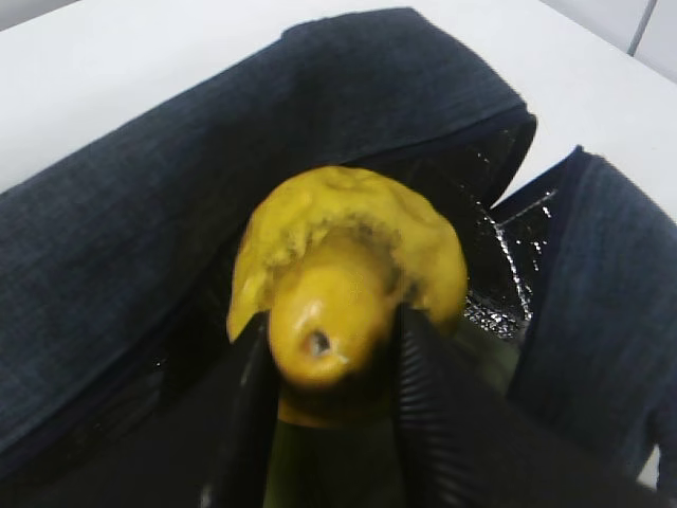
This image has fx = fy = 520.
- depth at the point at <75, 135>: 462 millimeters.
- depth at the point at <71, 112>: 483 millimeters.
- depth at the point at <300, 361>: 101 millimeters.
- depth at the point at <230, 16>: 552 millimeters.
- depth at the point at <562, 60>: 440 millimeters.
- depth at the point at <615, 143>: 377 millimeters.
